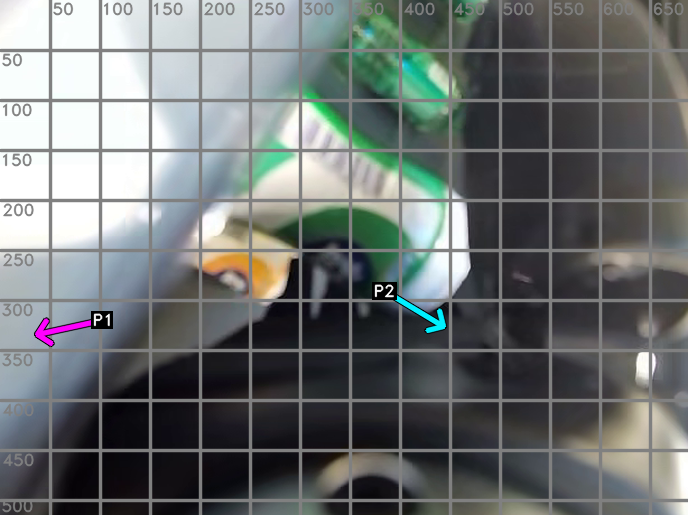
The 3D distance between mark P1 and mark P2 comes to 7.1 centimeters.
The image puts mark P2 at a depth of 6.6 centimeters.
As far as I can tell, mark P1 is 5.7 centimeters from the camera.
